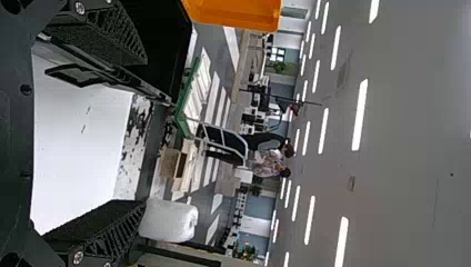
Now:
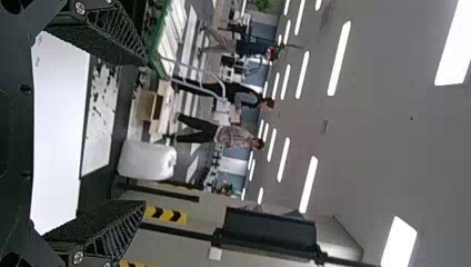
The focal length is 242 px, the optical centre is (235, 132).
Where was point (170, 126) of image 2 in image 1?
[192, 184]
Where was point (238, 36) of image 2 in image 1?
[258, 96]
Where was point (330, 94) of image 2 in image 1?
[354, 148]
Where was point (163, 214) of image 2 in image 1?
out of view
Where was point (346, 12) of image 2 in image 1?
[362, 71]
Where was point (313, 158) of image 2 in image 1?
[344, 219]
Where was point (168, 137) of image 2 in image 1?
[189, 195]
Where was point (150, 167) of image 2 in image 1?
[170, 227]
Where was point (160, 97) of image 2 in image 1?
[184, 155]
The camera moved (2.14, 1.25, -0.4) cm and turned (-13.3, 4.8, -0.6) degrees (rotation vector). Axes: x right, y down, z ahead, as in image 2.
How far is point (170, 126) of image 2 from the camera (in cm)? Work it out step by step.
In image 1: (192, 184)
Lens distortion: small
Without the rotation = (192, 184) rotated by (13.3, -4.8, 0.6) degrees = (172, 127)
Parallax in x = 172 - 170 = 2 px, too small to triangulate
Depth by eye ~ 434.4 cm
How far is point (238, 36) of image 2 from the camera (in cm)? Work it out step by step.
In image 1: (258, 96)
Lens distortion: small
Without the rotation = (258, 96) rotated by (13.3, -4.8, 0.6) degrees = (239, 36)
Parallax in x = 239 - 238 = 1 px, too small to triangulate
Depth by eye ~ 904.1 cm
